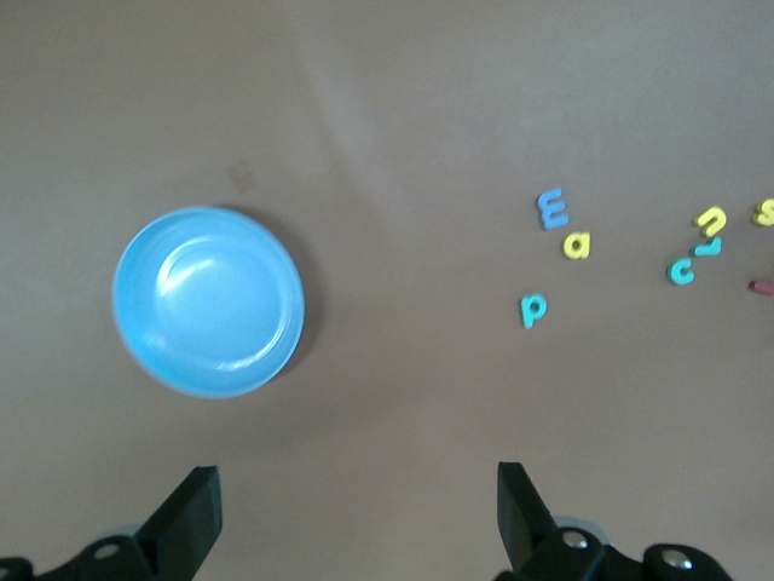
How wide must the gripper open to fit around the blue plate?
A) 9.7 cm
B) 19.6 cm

B

